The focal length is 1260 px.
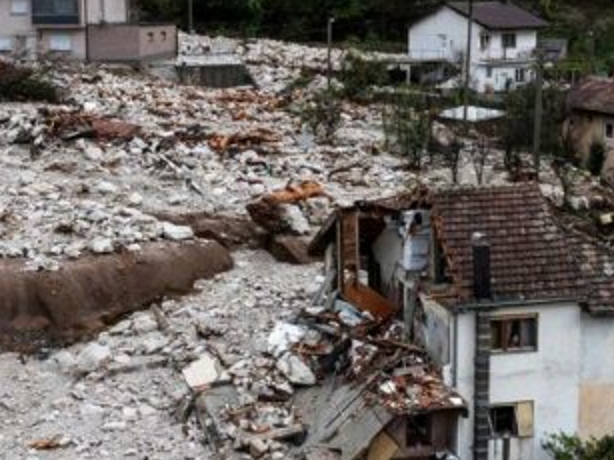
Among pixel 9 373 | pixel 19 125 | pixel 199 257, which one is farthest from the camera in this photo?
pixel 19 125

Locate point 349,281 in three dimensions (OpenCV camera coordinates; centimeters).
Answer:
(77, 93, 2319)

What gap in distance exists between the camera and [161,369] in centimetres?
2385

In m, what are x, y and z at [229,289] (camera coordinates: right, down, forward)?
(-1.73, 1.31, 27.95)

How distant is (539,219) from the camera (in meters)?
19.9

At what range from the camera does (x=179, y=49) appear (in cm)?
5595

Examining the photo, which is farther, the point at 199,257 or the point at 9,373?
the point at 199,257

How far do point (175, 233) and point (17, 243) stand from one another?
3.73m

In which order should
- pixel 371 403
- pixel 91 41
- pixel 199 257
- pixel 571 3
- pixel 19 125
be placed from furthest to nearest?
pixel 571 3 > pixel 91 41 > pixel 19 125 > pixel 199 257 > pixel 371 403

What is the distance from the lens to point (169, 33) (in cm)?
5329

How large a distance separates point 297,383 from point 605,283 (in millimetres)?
5444

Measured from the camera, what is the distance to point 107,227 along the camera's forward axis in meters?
29.9

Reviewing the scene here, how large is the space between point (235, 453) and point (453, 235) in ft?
15.9

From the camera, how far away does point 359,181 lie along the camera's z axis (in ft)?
120

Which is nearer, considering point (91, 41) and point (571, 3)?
point (91, 41)

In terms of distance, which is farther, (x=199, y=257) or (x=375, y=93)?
(x=375, y=93)

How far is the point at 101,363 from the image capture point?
79.0ft

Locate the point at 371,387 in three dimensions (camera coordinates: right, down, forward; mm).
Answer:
(977, 2404, 19376)

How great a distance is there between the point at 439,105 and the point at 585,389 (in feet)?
99.7

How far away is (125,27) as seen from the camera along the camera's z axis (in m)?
50.7

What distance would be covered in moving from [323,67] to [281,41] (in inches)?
416

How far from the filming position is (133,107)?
42864mm

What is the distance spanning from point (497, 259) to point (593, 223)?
1624 centimetres
